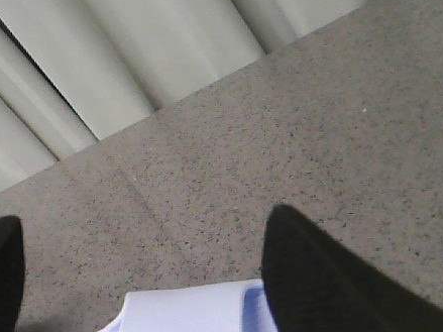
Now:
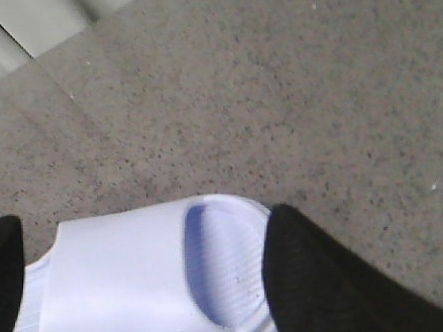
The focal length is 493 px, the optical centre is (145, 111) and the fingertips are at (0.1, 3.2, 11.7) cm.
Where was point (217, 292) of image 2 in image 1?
out of view
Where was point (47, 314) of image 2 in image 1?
out of view
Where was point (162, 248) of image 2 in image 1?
[222, 323]
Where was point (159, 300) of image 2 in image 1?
out of view
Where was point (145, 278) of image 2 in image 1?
out of view
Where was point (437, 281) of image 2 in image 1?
out of view
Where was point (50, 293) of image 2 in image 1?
out of view
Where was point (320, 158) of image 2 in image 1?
[370, 253]
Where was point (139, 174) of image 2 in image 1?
[198, 256]
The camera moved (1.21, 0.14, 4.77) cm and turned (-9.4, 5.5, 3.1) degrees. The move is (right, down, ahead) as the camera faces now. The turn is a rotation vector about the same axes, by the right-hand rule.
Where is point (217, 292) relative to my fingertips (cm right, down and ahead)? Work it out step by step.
Match in image 1: out of view, so can't triangulate
Depth by eye ≈ 25.3 cm
Right of the camera = (x − centre x) × depth / focal length = (217 − 145) × 25.3 / 493 = 3.7 cm
Down from the camera = (y − centre y) × depth / focal length = (292 − 111) × 25.3 / 493 = 9.3 cm
Offset = (right, down, depth) − fingertips = (3.7, 9.3, 25.3) − (0.1, 3.2, 11.7) = (3.6, 6.1, 13.6) cm
Is that point where the fingertips would close? no
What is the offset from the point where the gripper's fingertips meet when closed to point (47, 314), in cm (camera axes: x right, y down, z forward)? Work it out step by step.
Match in image 1: out of view, so can't triangulate
Depth by eye ≈ 25.3 cm
Right of the camera ≈ -4.9 cm
Down from the camera ≈ 10.3 cm
Offset = (right, down, depth) − fingertips = (-4.9, 10.3, 25.3) − (0.1, 3.2, 11.7) = (-5.0, 7.1, 13.6) cm
Is that point where the fingertips would close? no
